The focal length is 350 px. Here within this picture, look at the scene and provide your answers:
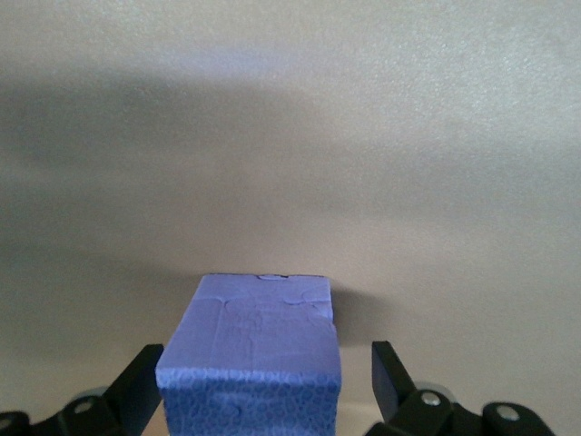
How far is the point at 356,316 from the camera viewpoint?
16.9cm

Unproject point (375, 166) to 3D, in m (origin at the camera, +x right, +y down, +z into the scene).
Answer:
(0.034, -0.022, 0.145)

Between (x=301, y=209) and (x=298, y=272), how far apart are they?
0.03m

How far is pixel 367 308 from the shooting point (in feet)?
0.55

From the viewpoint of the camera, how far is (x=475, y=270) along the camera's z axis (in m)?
0.16

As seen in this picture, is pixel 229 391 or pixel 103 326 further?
pixel 103 326

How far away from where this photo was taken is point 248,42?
0.13 metres

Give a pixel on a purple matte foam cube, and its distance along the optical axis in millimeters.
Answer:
(255, 349), 117 millimeters

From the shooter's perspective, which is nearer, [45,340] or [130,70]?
[130,70]

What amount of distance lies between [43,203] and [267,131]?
104 millimetres

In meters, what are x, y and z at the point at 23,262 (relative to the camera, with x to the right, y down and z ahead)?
(-0.126, 0.020, 0.163)

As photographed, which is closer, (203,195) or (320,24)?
(320,24)

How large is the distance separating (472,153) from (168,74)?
125 mm

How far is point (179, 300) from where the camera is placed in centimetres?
16.8

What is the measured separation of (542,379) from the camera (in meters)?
0.18

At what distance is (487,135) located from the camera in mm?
140

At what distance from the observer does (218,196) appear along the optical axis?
0.494ft

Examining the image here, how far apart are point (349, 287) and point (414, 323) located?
3.8 centimetres
